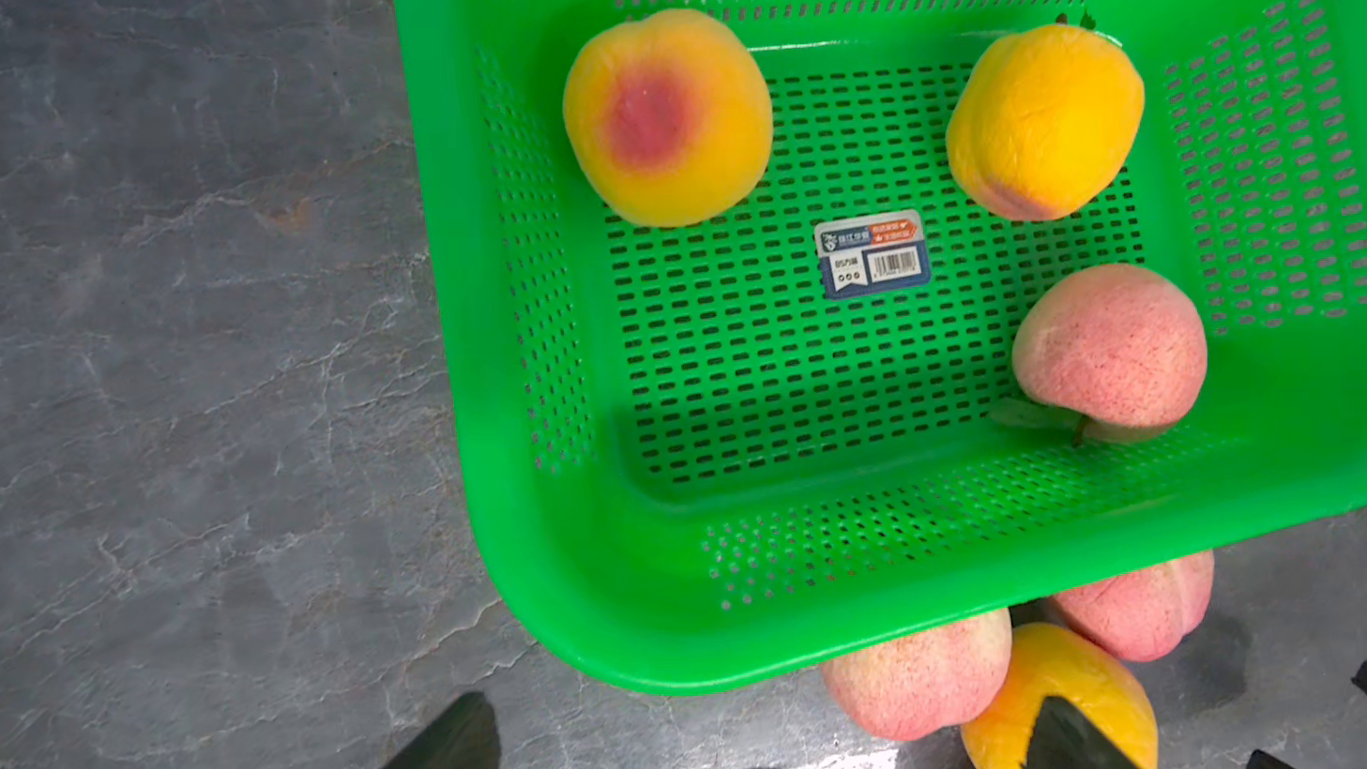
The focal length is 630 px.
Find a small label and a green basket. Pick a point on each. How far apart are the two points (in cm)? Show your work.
Small label: at (873, 249), depth ≈ 30.2 cm
Green basket: at (754, 491), depth ≈ 28.3 cm
Difference in the image plane ≈ 12.0 cm
Depth difference = 30.2 - 28.3 = 1.9 cm
Distance = √(difference in the image plane² + depth difference²) = √(12.0² + 1.9²) = 12.1 cm
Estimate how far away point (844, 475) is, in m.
0.287
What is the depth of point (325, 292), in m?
0.258
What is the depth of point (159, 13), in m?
0.252
